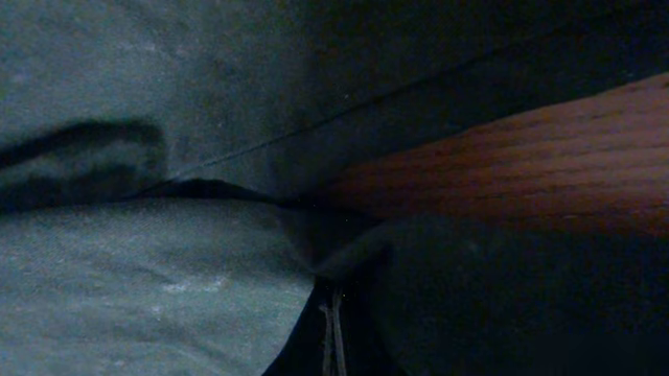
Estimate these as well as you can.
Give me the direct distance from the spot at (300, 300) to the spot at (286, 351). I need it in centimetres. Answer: roughly 4 cm
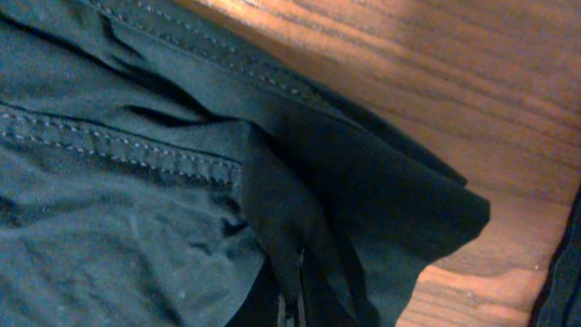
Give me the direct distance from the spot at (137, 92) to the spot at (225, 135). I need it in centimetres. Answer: roughly 3 cm
